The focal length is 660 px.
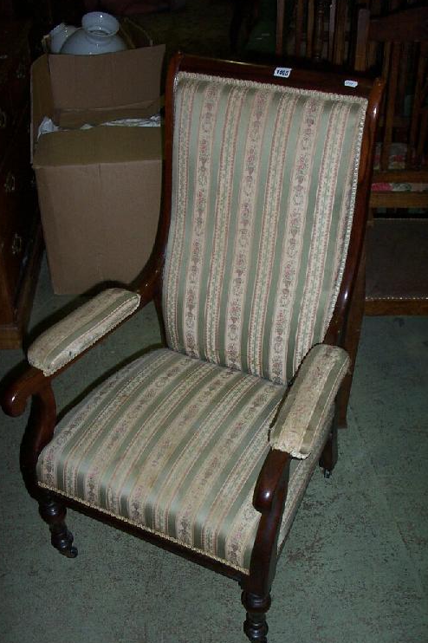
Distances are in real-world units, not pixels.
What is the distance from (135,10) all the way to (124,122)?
425 cm

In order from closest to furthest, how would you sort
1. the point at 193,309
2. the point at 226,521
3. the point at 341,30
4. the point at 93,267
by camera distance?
1. the point at 226,521
2. the point at 193,309
3. the point at 341,30
4. the point at 93,267

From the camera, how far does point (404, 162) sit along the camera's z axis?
2200 mm

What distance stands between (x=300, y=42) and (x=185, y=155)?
126 cm

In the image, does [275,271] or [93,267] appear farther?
[93,267]

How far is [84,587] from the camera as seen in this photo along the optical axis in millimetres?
1710

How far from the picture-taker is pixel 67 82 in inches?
104

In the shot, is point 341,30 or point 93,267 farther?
point 93,267

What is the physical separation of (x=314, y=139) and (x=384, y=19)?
0.61 m

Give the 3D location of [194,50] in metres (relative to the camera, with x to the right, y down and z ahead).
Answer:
(-0.16, -2.17, 5.26)

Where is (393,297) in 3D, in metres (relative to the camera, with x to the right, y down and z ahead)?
(0.52, -0.07, 1.90)

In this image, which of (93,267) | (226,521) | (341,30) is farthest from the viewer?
(93,267)

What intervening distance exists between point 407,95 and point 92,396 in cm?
182

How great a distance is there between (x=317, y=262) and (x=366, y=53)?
2.25ft

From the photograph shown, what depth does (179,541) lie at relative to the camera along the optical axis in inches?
54.6

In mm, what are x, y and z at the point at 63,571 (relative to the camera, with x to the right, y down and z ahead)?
(-401, 667, 1753)

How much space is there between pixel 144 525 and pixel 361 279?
87cm

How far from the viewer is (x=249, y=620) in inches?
58.7

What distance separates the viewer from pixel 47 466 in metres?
1.48

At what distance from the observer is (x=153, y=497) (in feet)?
4.52

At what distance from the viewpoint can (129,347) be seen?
99.0 inches

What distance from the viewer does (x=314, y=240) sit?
1471mm

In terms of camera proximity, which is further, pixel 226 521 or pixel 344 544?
pixel 344 544
